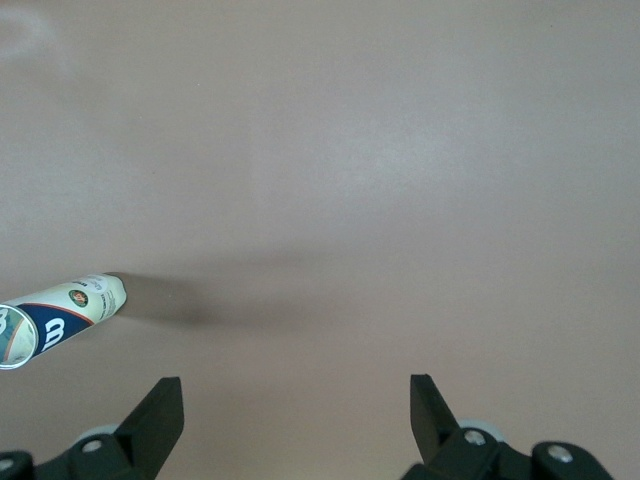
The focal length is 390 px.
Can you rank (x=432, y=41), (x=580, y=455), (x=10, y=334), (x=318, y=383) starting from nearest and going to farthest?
1. (x=580, y=455)
2. (x=10, y=334)
3. (x=432, y=41)
4. (x=318, y=383)

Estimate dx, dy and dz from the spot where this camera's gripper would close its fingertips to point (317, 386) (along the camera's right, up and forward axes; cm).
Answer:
(0.3, -18.4, 48.5)

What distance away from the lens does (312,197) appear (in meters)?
0.614

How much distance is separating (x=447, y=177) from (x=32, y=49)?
678 mm

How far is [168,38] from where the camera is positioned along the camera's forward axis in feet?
1.941

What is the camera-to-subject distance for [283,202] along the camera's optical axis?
0.616 meters

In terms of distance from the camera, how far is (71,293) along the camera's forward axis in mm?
519

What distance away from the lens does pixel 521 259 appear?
0.616m

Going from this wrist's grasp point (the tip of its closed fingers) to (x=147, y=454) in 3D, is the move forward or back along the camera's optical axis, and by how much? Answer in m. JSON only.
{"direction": "back", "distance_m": 0.044}

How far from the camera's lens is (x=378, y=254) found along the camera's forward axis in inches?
24.47

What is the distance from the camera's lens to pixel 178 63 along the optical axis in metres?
0.596

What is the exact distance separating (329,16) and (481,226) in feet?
1.311

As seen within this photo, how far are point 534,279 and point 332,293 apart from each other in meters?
0.326

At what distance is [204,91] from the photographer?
600 millimetres

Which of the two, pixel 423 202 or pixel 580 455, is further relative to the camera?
pixel 423 202

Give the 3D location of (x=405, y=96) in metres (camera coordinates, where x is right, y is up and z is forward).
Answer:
(0.128, 0.223, 0.593)

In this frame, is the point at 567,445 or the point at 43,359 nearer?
the point at 567,445

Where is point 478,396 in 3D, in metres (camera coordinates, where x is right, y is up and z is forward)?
(0.262, -0.260, 0.644)

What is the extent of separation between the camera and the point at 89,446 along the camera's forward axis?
0.336ft

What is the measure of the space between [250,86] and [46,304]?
411mm

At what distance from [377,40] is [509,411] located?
25.12 inches

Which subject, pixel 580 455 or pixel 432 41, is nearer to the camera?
pixel 580 455

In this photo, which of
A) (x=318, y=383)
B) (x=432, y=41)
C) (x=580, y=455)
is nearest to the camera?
(x=580, y=455)

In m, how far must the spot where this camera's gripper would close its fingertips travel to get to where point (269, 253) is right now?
0.470

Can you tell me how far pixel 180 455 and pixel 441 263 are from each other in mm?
556

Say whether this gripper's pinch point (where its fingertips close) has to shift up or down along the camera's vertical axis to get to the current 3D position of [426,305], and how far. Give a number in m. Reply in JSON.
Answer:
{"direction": "down", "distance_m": 0.044}

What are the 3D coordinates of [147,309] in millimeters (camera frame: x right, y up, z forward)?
(-291, -113, 641)
